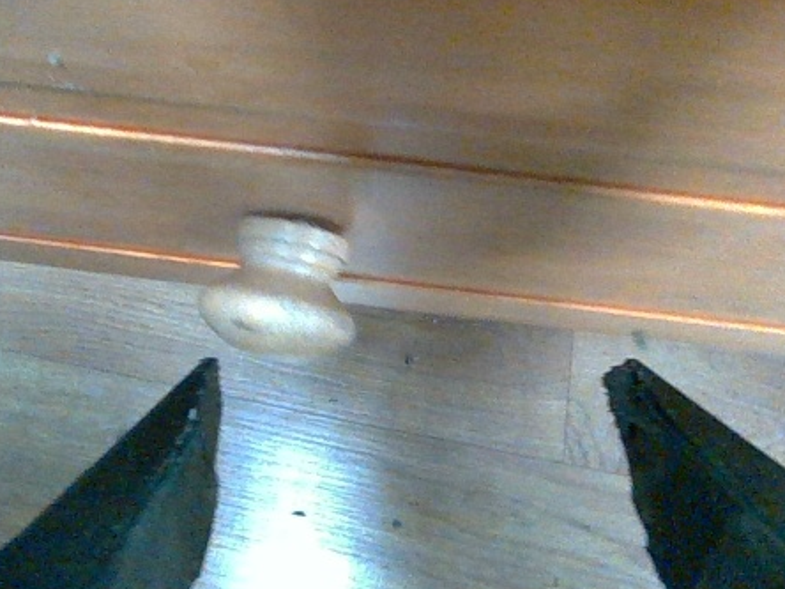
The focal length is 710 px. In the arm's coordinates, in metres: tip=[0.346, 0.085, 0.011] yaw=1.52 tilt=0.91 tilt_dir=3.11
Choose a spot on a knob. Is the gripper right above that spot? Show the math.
Knob: pixel (276, 292)
Going straight down, the gripper lands at: (368, 471)
Offset right in the picture ≈ -0.019 m
Offset up in the picture ≈ 0.012 m
Picture right, in the arm's axes = (cos(yaw), sin(yaw)) = (cos(1.52), sin(1.52)) = (0.051, 0.999)
Picture up, in the arm's axes = (-sin(yaw), cos(yaw)) = (-0.999, 0.051)
Move = offset right × picture right + offset up × picture up = -0.019 × (0.051, 0.999) + 0.012 × (-0.999, 0.051) = (-0.013, -0.018) m
Target = tip + move = (0.346, 0.085) + (-0.013, -0.018) = (0.333, 0.067) m
Distance to move = √((-0.013)² + (-0.018)²) = 0.022 m
Lined up (within 0.02 m)? 0.022 ≥ 0.02, so no
